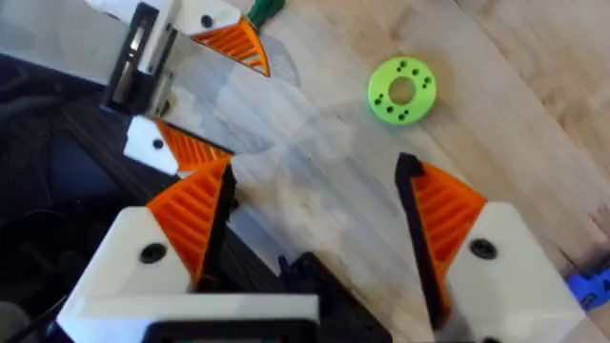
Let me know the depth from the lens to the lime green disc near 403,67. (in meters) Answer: about 0.473 meters
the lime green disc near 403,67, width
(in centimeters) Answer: about 9.0 centimeters
